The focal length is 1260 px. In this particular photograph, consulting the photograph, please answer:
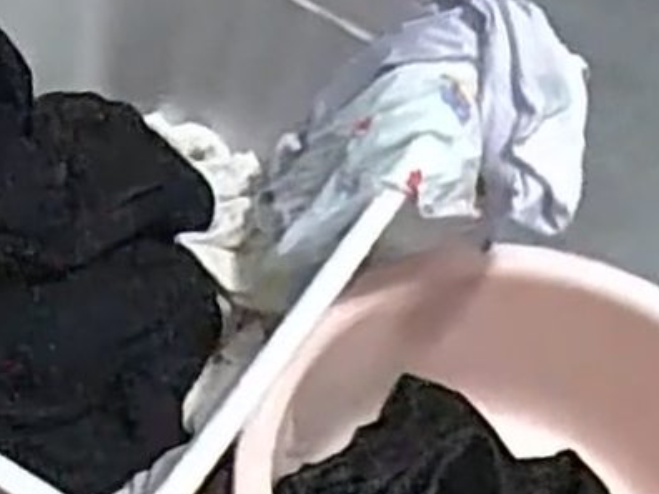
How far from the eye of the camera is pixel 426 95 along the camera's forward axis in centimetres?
75.3

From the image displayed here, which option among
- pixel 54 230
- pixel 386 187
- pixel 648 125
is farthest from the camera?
pixel 648 125

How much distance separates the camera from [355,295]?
83.8cm

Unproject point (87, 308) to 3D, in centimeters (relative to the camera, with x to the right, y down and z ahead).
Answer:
(-16.9, 4.3, 87.1)

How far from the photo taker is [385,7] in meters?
0.881

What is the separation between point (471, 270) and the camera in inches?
34.38

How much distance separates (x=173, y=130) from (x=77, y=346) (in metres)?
0.202

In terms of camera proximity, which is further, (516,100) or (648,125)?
(648,125)

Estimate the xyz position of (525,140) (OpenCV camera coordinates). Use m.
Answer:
(0.112, -0.061, 0.749)

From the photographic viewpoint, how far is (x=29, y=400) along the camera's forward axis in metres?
0.834

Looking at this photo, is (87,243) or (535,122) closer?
(535,122)

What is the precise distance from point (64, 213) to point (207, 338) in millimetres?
145

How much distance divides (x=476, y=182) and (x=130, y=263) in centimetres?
26.5

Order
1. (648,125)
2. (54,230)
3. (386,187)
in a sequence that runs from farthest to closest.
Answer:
(648,125)
(54,230)
(386,187)

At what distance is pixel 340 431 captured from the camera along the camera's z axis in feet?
3.101

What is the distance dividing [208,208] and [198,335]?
0.317ft

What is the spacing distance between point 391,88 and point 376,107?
0.049ft

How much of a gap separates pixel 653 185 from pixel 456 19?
0.523 m

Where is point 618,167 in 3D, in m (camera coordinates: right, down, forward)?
(0.273, -0.075, 1.235)

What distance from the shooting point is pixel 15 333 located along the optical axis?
2.722 ft

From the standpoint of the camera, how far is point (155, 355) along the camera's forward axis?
0.900m

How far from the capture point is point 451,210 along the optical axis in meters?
0.756

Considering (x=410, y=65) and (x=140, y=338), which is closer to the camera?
(x=410, y=65)
